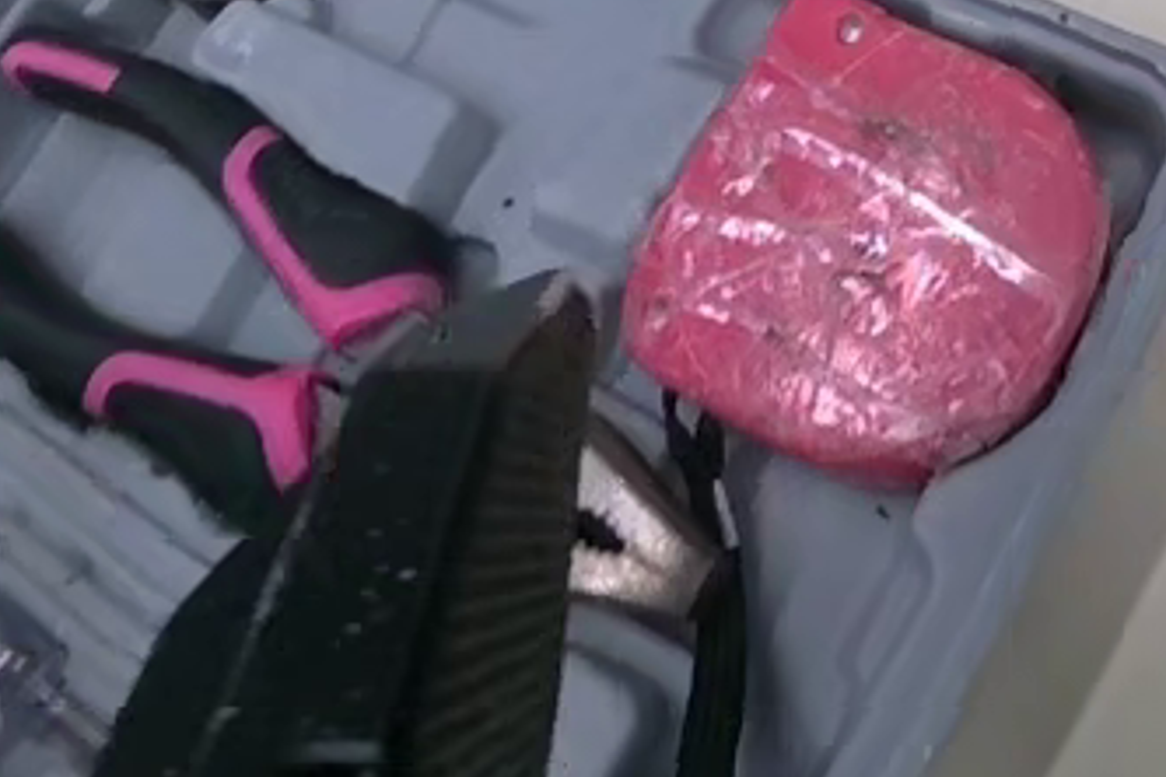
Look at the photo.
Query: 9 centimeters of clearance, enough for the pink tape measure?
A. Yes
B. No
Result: A. Yes
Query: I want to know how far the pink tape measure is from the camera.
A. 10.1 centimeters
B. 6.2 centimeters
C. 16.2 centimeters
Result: C. 16.2 centimeters
